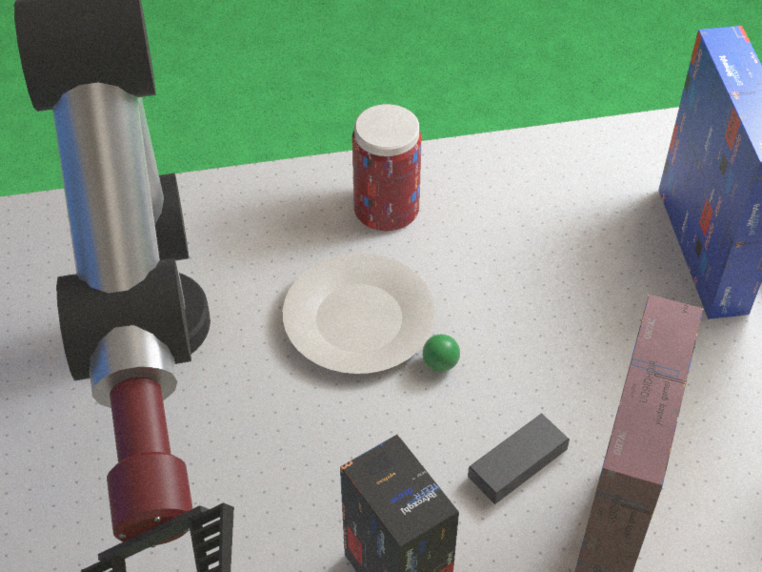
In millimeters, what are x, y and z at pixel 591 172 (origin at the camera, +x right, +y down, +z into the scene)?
(274, -148, 1599)

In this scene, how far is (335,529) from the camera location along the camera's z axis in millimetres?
1273

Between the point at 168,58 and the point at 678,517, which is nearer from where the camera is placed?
the point at 678,517

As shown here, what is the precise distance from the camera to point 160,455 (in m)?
0.972

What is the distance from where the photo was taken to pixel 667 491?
4.266 ft

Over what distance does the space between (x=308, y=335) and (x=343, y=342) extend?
0.042 metres

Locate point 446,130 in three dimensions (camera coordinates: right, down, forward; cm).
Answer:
(15.7, -37.4, 295.7)

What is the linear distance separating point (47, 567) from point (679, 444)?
678mm

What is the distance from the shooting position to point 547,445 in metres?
1.309

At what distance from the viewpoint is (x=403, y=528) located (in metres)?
1.079

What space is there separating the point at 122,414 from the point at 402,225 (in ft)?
1.976

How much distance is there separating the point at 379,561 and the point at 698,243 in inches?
22.49

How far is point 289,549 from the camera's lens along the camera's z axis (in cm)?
125.8

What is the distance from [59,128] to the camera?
1.025 m

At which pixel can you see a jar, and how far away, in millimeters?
[387,167], 1441 millimeters

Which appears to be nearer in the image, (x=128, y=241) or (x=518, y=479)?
(x=128, y=241)

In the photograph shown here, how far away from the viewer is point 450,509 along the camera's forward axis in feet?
3.580

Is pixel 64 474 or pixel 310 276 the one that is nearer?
pixel 64 474
